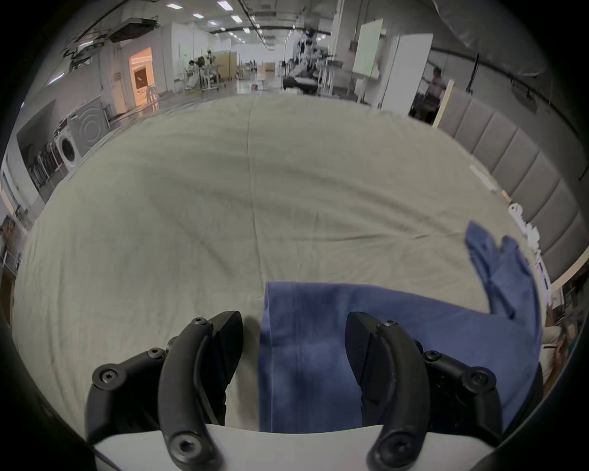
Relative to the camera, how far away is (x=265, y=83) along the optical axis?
3.632 metres

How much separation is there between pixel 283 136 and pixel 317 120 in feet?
0.484

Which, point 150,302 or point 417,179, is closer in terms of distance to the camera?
point 150,302

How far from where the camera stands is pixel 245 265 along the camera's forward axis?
0.125m

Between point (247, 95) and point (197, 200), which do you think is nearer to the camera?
point (197, 200)

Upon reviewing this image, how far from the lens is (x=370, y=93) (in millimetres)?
2672

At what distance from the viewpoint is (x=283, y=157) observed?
0.724 ft

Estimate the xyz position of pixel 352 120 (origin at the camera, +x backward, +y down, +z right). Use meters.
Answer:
(-0.392, -0.317, 0.157)

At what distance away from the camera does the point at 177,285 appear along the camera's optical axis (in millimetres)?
109

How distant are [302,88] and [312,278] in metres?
3.844

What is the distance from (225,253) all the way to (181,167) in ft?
0.529

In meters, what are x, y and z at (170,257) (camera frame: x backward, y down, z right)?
(-0.121, 0.018, -0.103)

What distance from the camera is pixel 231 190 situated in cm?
17.2

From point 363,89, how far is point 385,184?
4507 mm

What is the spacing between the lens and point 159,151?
0.228 metres

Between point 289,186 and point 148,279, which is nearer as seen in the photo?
point 148,279

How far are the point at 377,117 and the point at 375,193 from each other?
49.5cm

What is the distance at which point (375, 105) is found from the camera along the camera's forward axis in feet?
8.508

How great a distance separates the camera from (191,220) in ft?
0.474

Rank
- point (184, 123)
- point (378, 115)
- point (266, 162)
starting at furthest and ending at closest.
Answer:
point (378, 115), point (184, 123), point (266, 162)

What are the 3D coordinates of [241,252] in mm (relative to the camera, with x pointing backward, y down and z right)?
(-131, 13, -41)

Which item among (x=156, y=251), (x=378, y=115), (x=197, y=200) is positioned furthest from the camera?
(x=378, y=115)

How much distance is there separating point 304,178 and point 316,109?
1.263 feet
